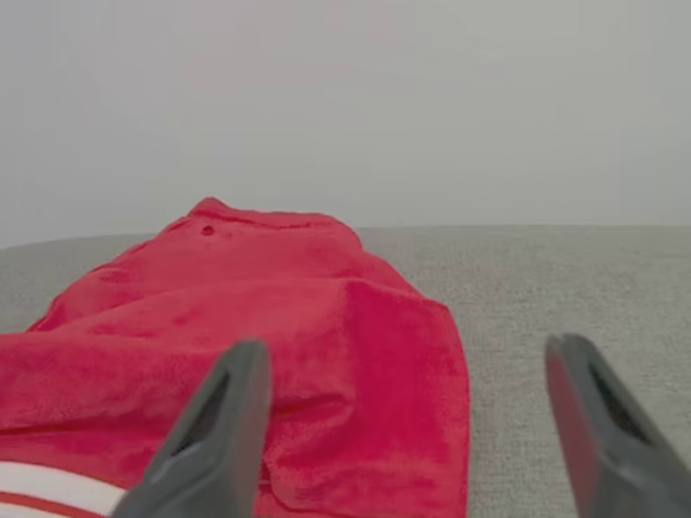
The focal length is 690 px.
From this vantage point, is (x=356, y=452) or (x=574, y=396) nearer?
(x=574, y=396)

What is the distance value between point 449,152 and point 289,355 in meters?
0.352

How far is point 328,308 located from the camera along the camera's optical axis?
0.871 ft

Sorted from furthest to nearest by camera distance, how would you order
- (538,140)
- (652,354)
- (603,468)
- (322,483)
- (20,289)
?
(538,140) > (20,289) > (652,354) > (322,483) > (603,468)

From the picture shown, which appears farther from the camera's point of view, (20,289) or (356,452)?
(20,289)

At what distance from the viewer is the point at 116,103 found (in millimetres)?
553

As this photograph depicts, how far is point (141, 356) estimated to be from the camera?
244 mm

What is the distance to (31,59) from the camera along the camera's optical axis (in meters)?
0.540

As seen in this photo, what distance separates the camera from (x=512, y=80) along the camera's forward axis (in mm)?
529

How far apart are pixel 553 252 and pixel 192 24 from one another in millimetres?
313

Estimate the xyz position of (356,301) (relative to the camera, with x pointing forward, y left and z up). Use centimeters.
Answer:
(27.7, -0.5, -1.7)

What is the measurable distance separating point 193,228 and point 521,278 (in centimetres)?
21.1

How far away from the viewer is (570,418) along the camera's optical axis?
0.293 feet

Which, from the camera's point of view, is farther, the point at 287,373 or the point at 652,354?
the point at 652,354

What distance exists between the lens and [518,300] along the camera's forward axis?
0.359 metres

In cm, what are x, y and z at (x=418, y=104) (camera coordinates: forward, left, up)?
(54.2, -5.8, 12.1)

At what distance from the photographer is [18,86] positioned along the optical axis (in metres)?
0.550

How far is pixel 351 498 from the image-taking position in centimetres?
24.0

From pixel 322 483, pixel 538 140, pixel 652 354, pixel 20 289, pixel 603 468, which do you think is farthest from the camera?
pixel 538 140

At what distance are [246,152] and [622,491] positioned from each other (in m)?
0.518

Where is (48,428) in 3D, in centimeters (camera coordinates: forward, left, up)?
(24.7, 10.1, -5.8)

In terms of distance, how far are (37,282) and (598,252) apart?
0.335 m

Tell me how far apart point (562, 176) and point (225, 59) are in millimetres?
284
